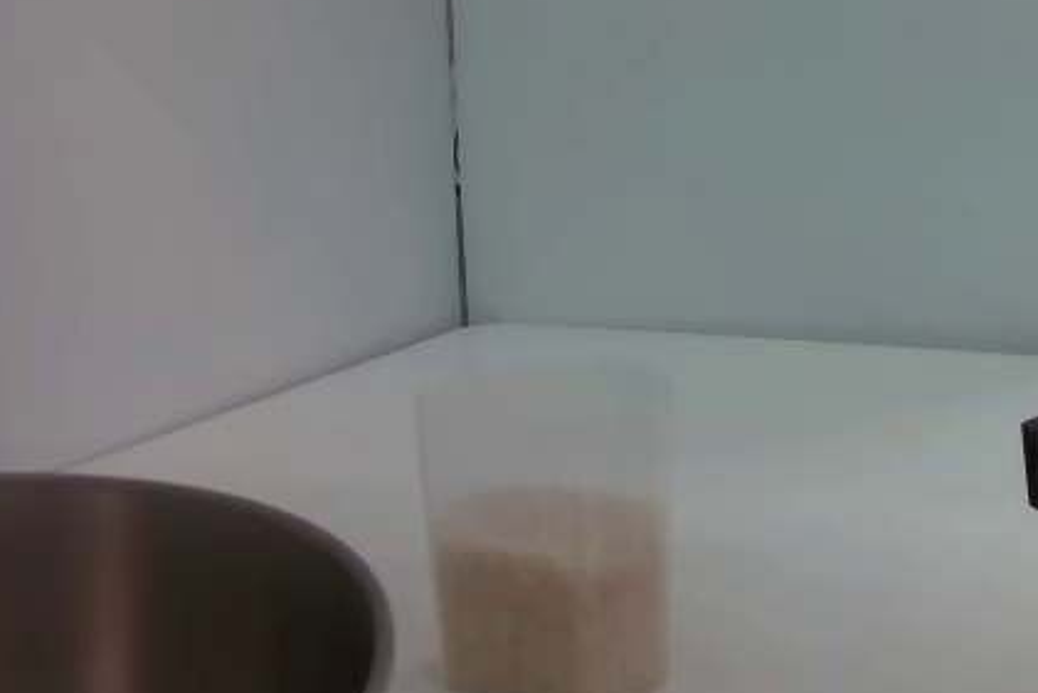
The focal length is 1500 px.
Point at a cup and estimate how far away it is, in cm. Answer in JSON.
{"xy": [551, 533], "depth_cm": 38.3}
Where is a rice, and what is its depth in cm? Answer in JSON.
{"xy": [551, 595], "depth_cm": 38.1}
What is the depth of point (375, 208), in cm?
82.3
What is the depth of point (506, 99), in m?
0.88
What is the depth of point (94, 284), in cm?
64.4
